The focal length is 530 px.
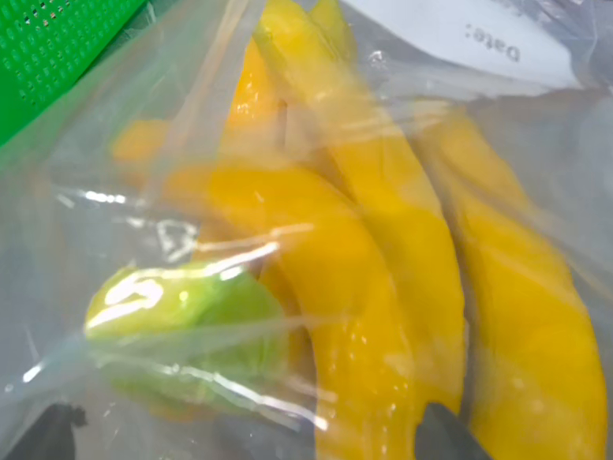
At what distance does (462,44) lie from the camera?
0.14 metres

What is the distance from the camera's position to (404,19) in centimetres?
13.4

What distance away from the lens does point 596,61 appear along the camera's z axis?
0.898 ft

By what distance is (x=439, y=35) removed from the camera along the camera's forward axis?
0.442 ft

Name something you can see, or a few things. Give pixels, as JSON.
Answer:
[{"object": "banana", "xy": [351, 256]}]

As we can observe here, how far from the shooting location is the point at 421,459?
101 mm

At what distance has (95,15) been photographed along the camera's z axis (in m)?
0.35
